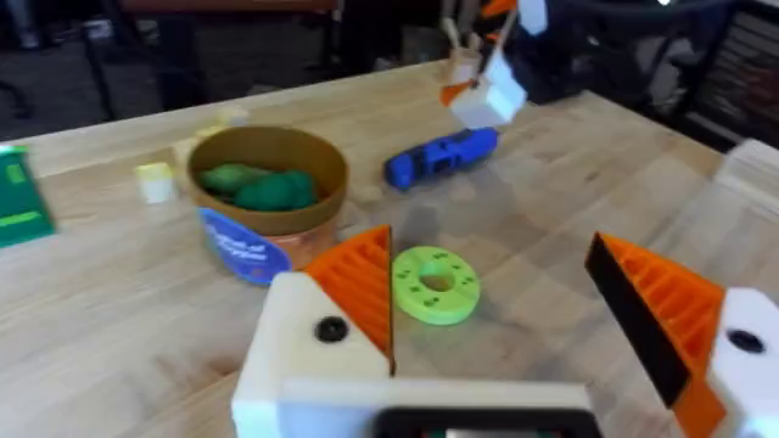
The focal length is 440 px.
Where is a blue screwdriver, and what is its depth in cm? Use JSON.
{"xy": [441, 155], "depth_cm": 58.4}
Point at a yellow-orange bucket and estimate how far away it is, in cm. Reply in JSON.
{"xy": [263, 237], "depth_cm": 36.4}
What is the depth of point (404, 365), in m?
0.38
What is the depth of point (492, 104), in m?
0.40
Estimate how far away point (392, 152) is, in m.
0.64
